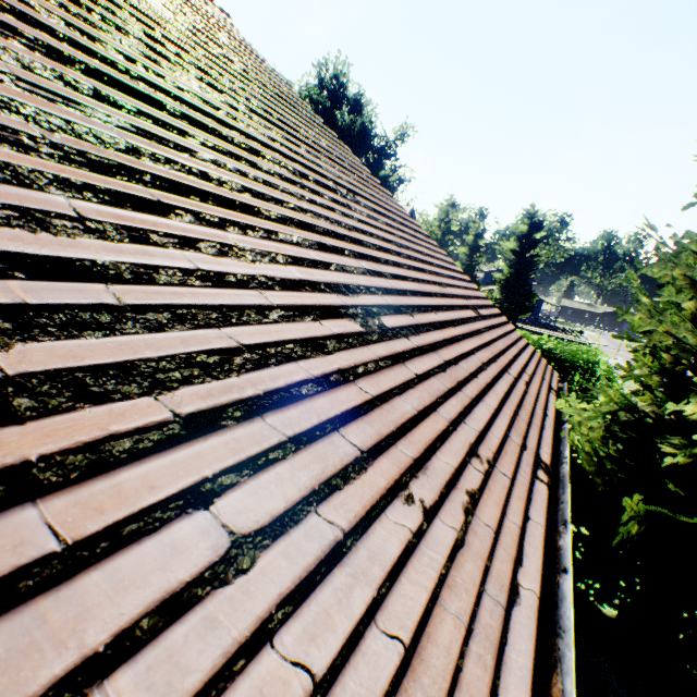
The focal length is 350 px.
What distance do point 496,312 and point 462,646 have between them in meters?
6.16

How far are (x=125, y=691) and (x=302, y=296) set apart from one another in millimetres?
1608

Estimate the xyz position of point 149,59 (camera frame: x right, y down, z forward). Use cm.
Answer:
(-133, -193, 233)

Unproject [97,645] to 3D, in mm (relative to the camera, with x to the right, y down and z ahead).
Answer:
(-485, 573, 673)

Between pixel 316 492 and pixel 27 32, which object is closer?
pixel 316 492

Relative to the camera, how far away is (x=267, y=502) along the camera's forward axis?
1093mm

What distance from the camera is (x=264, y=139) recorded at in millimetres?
3006

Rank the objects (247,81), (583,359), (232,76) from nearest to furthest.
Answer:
(232,76) < (247,81) < (583,359)

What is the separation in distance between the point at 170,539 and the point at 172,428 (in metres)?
0.30

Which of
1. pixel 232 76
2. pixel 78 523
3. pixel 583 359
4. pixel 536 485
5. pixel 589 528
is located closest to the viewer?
pixel 78 523

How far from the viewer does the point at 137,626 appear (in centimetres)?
73

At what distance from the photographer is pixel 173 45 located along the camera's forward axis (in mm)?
2783

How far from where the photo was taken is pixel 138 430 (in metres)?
0.95

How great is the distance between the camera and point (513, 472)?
8.76 feet

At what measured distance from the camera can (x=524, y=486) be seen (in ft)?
8.73

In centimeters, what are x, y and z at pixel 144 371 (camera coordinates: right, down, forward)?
(-62, 7, 105)

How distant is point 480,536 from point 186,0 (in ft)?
19.0

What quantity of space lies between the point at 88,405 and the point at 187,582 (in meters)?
0.50

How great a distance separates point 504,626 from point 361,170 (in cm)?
546

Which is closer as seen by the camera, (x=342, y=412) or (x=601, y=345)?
(x=342, y=412)

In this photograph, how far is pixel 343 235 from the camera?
9.95ft

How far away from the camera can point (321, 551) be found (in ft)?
3.70
